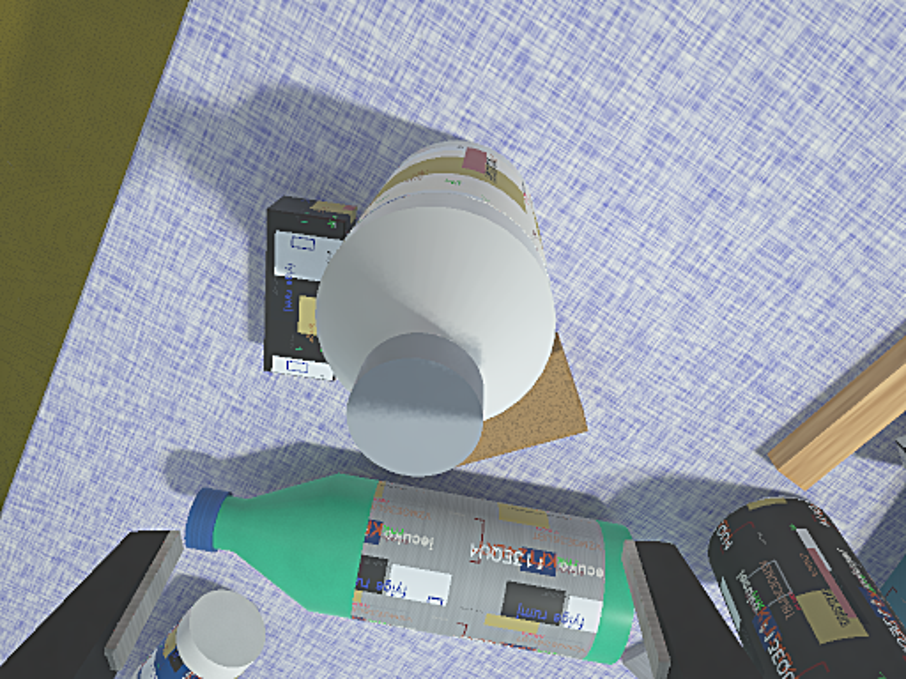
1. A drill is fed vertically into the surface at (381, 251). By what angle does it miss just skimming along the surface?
32 degrees
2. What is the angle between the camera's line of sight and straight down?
25 degrees
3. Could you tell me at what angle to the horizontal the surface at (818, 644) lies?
90 degrees
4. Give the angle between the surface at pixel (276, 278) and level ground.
0 degrees
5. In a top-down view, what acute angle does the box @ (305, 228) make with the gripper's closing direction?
83 degrees
